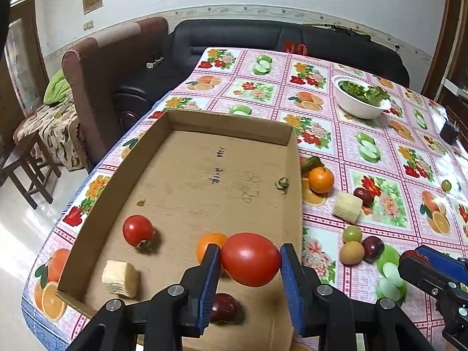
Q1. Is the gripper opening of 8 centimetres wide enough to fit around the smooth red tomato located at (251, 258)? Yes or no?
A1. yes

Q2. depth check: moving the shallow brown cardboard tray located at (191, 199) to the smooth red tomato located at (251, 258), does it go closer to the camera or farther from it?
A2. closer

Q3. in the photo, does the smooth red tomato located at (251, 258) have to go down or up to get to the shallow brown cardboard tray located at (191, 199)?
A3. up

